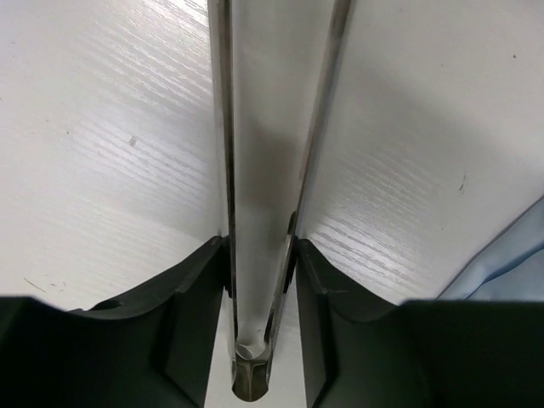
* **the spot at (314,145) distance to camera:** 126mm.
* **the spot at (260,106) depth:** 119mm.
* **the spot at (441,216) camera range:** 141mm.
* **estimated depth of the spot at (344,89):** 116mm.
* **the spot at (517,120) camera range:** 120mm.
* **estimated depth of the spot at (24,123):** 123mm.
